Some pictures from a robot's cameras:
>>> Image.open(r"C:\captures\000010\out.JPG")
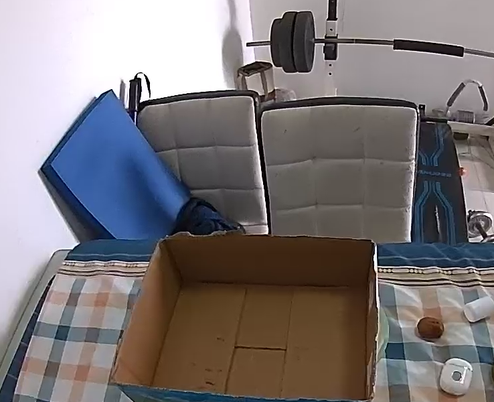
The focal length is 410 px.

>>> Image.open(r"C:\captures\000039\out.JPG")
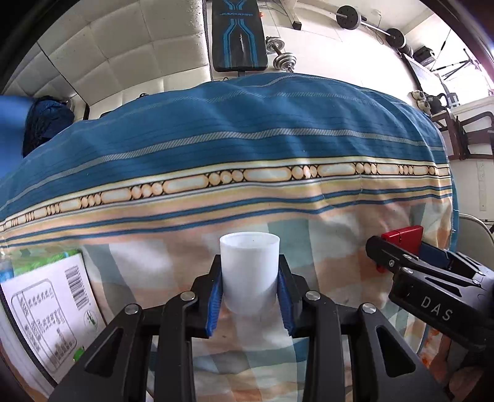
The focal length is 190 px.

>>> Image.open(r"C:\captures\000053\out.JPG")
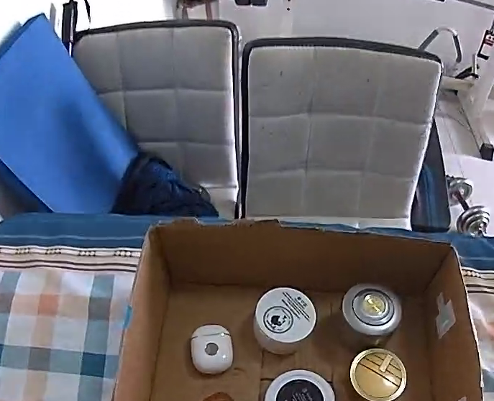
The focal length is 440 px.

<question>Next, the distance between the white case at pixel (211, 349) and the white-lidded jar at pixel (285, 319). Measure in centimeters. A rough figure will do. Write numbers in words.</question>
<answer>nine centimetres</answer>
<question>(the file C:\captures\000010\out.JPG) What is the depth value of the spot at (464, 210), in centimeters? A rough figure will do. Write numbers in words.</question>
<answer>one hundred fifty-eight centimetres</answer>
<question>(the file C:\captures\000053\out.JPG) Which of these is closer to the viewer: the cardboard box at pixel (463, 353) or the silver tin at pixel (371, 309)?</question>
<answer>the cardboard box</answer>
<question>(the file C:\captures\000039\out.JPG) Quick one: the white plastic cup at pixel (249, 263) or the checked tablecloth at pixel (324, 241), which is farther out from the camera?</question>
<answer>the checked tablecloth</answer>
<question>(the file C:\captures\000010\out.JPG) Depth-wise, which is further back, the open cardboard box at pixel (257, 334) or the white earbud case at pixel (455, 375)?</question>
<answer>the open cardboard box</answer>
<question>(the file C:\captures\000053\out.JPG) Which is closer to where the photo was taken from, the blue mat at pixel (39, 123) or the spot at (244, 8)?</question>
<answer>the blue mat at pixel (39, 123)</answer>
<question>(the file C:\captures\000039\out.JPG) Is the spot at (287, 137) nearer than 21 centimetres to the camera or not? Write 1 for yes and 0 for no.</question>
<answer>1</answer>
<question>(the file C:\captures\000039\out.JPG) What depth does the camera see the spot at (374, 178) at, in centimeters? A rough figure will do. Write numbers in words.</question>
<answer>twelve centimetres</answer>
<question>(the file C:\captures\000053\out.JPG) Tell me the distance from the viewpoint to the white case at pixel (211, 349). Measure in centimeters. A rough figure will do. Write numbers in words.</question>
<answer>forty-six centimetres</answer>
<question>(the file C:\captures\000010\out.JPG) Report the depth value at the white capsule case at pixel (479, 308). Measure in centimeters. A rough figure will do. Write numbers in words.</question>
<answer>fifty-four centimetres</answer>
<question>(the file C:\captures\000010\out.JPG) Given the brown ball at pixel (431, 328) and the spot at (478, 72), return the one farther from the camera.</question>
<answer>the spot at (478, 72)</answer>
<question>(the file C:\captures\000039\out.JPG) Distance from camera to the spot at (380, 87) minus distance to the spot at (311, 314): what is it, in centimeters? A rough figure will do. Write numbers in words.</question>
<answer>ninety-four centimetres</answer>
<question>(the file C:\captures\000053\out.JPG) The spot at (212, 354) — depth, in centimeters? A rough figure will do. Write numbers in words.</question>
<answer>forty-six centimetres</answer>
